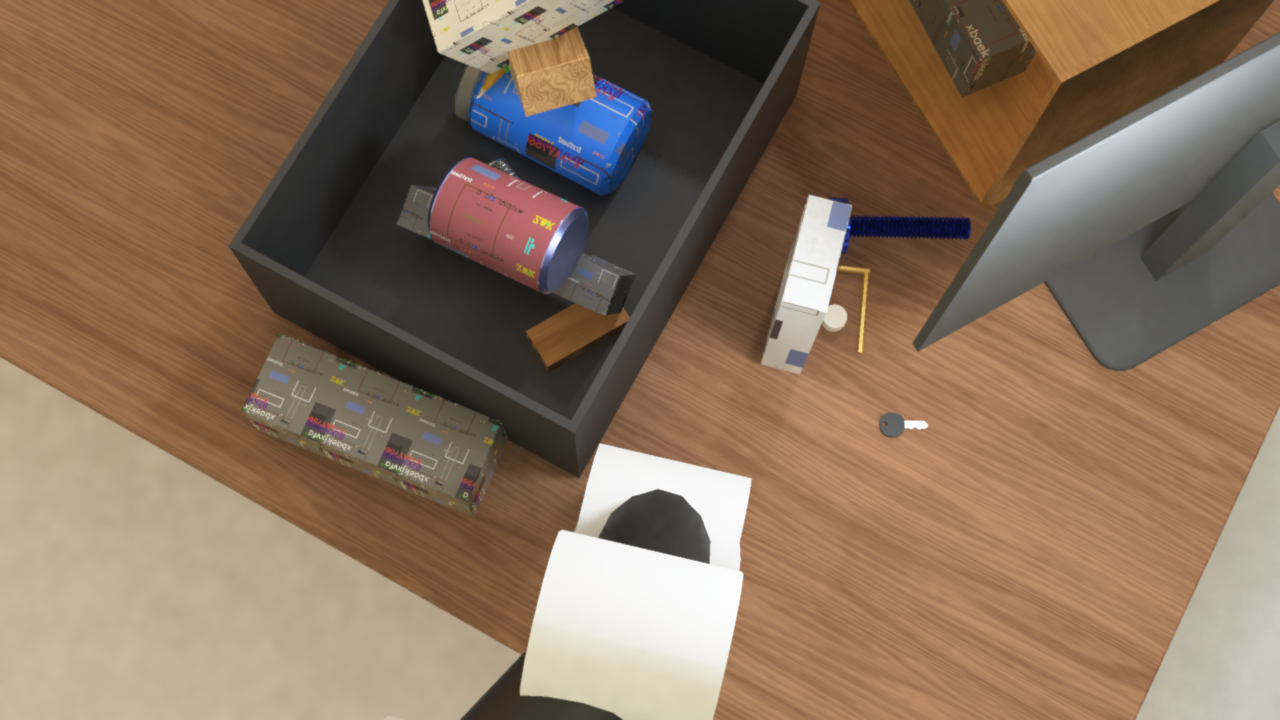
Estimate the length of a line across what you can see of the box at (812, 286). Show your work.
Actual size ≈ 3.7 cm
Edge pixels: (783, 279), (831, 291)
Size in pixels = √((831 - 783)² + (291 - 279)²) = 49 px
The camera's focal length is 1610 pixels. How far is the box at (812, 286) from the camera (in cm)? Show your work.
Distance from the camera = focal length × actual size / size in pixels = 1610 × 3.7 / 49 = 121.6 cm
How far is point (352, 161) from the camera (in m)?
1.357
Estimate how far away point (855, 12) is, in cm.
146.7
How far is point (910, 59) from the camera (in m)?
1.449
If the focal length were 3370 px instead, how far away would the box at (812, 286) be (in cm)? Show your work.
Distance from the camera = focal length × actual size / size in pixels = 3370 × 3.7 / 49 = 254.5 cm
